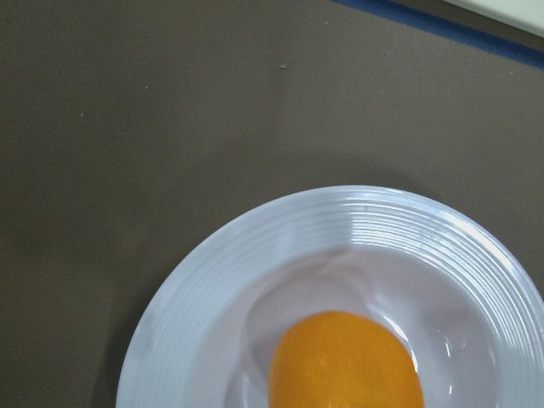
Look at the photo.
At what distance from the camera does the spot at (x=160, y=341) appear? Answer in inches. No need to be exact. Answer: 7 in
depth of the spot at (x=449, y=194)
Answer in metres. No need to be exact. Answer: 0.23 m
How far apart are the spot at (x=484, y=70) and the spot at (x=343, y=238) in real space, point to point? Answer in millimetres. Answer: 133 mm
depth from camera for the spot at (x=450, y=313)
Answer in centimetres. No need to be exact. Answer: 21 cm
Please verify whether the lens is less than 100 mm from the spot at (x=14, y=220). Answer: no
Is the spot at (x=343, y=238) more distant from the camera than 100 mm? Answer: yes
